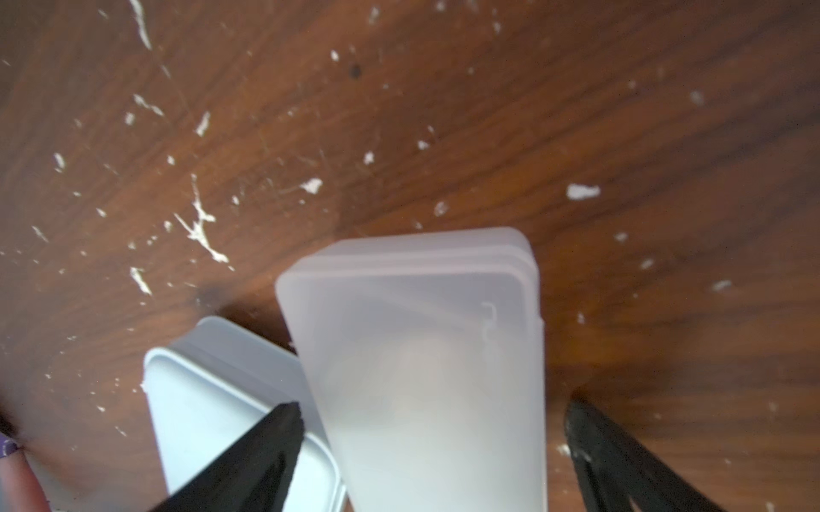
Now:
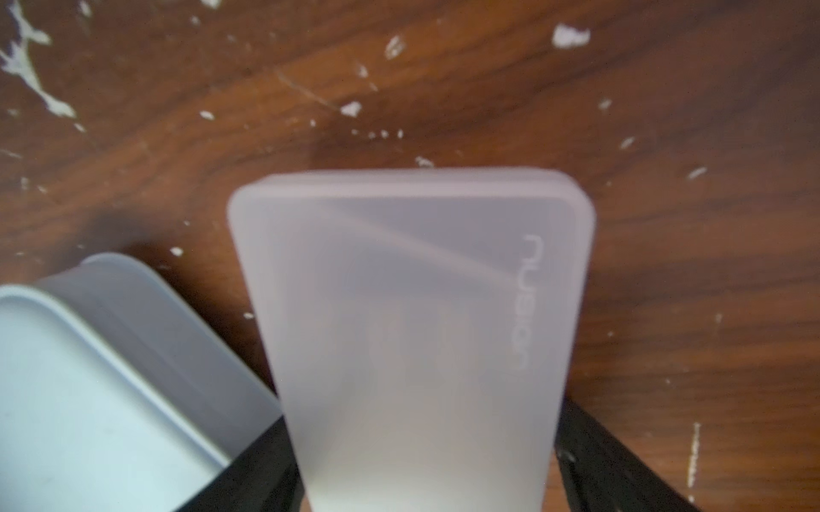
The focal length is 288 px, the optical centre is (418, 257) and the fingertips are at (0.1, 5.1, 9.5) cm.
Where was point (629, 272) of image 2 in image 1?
[667, 366]
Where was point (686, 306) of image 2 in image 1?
[733, 394]
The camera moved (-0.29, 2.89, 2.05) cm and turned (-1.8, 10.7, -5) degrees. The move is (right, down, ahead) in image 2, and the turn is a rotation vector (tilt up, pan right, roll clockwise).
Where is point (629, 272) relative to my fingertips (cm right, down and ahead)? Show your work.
In image 1: (667, 366)
Lens distortion: small
Corrected for the turn = (667, 366) rotated by (1.8, -10.7, 5) degrees = (575, 359)
Disparity in y = 359 - 272 = 87 px
Pixels from centre = 359 - 257 = 102 px
Depth = (focal length * move down - pixels from centre * move ahead) / disparity = (288 * 2.89 - 102 * 2.05) / 87 = (832.32 - 209.1) / 87 = 623.22 / 87 = 7.2 cm
Right of the camera = (x - centre x) * depth / focal length = (629 - 418) * 7.2 / 288 = 5.3 cm
Down from the camera = (y - centre y) * depth / focal length = (272 - 257) * 7.2 / 288 = 0.4 cm
Offset = (right, down, depth) - fingertips = (5.3, 0.4, 7.2) - (0.1, 5.1, 9.5) = (5.2, -4.7, -2.3) cm
Between the fingers? no
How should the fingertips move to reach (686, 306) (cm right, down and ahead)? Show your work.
In image 1: (733, 394)
Lens distortion: small
Corrected for the turn = (733, 394) rotated by (1.8, -10.7, 5) degrees = (621, 383)
Disparity in y = 383 - 306 = 77 px
Pixels from centre = 383 - 257 = 126 px
Depth = (focal length * move down - pixels from centre * move ahead) / disparity = (288 * 2.89 - 126 * 2.05) / 77 = (832.32 - 258.3) / 77 = 574.02 / 77 = 7.5 cm
Right of the camera = (x - centre x) * depth / focal length = (686 - 418) * 7.5 / 288 = 7.0 cm
Down from the camera = (y - centre y) * depth / focal length = (306 - 257) * 7.5 / 288 = 1.3 cm
Offset = (right, down, depth) - fingertips = (7.0, 1.3, 7.5) - (0.1, 5.1, 9.5) = (6.9, -3.8, -2.0) cm
Between the fingers? no
